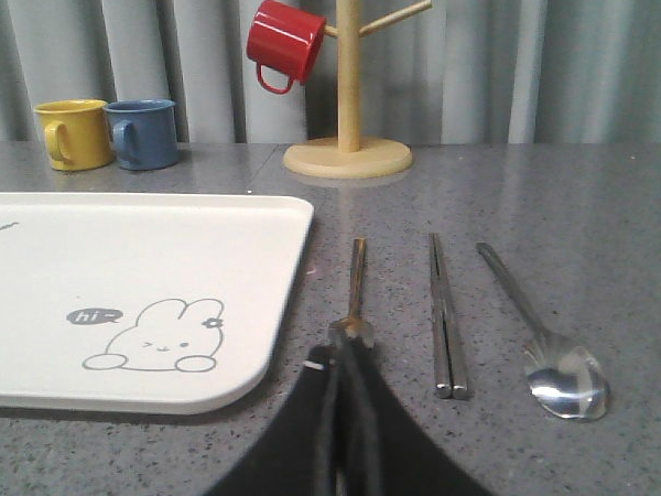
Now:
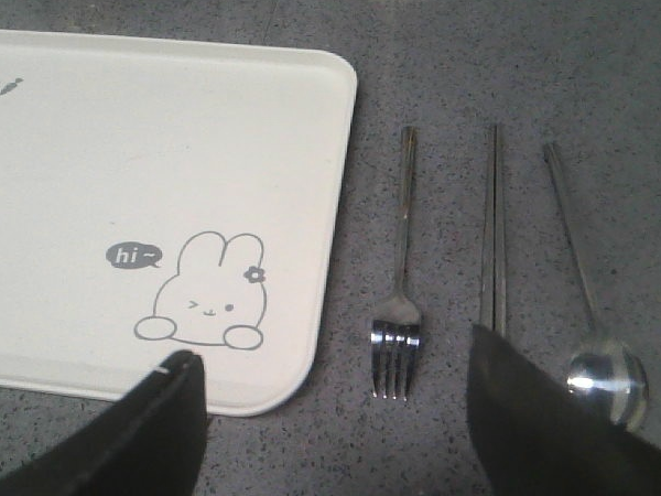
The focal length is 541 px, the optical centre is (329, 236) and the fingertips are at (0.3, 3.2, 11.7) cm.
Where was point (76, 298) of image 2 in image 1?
[29, 344]
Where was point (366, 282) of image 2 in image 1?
[322, 326]
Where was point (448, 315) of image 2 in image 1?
[403, 344]
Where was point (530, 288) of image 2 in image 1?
[479, 324]
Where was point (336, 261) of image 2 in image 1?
[293, 314]
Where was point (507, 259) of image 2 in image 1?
[454, 307]
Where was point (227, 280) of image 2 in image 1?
[185, 327]
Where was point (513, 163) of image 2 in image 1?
[452, 255]
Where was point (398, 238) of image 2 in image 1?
[352, 297]
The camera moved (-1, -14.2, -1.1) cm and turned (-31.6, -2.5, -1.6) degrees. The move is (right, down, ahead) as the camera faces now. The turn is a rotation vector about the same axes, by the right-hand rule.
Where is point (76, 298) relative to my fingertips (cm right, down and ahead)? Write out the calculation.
Match in image 1: (29, 344)
Lens distortion: small
Without the rotation = (29, 344) rotated by (31.6, 2.5, 1.6) degrees = (47, 28)
Parallax in y = 28 − 298 = -270 px
Pixels from centre = 28 − 236 = -208 px
Depth = (focal length × move down − pixels from centre × move ahead) ÷ parallax = (541 × (-14.2) − (-208) × (-1.1)) ÷ (-270) = (-7682.2 − 228.8) ÷ (-270) = -7911 ÷ (-270) = 29.3 cm
Right of the camera ≈ -13.5 cm
Down from the camera ≈ 3.3 cm
Offset = (right, down, depth) − fingertips = (-13.5, 3.3, 29.3) − (0.3, 3.2, 11.7) = (-13.8, 0.1, 17.6) cm
Is that point where the fingertips would close? no
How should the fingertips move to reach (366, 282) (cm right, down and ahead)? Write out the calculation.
Match in image 1: (322, 326)
Lens distortion: small
Without the rotation = (322, 326) rotated by (31.6, 2.5, 1.6) degrees = (348, 16)
Parallax in y = 16 − 282 = -266 px
Pixels from centre = 16 − 236 = -220 px
Depth = (focal length × move down − pixels from centre × move ahead) ÷ parallax = (541 × (-14.2) − (-220) × (-1.1)) ÷ (-266) = (-7682.2 − 242) ÷ (-266) = -7924.2 ÷ (-266) = 29.8 cm
Right of the camera = (x − centre x) × depth ÷ focal length = (366 − 329) × 29.8 ÷ 541 = 2.0 cm
Down from the camera = (y − centre y) × depth ÷ focal length = (282 − 236) × 29.8 ÷ 541 = 2.5 cm
Offset = (right, down, depth) − fingertips = (2.0, 2.5, 29.8) − (0.3, 3.2, 11.7) = (1.7, -0.7, 18.1) cm
Is that point where the fingertips would close? no
